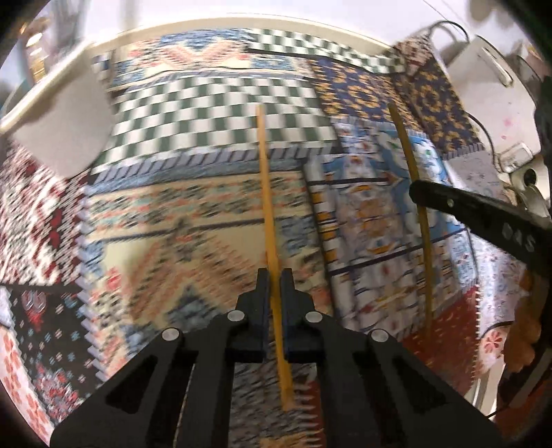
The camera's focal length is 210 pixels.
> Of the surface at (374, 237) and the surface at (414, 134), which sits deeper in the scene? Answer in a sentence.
Comparing the surface at (414, 134) and the surface at (374, 237), the more distant object is the surface at (414, 134).
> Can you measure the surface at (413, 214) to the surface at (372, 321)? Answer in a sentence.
The vector from the surface at (413, 214) to the surface at (372, 321) has a length of 106 mm.
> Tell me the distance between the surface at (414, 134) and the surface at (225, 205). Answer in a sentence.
The surface at (225, 205) lies at a distance from the surface at (414, 134) of about 247 mm.
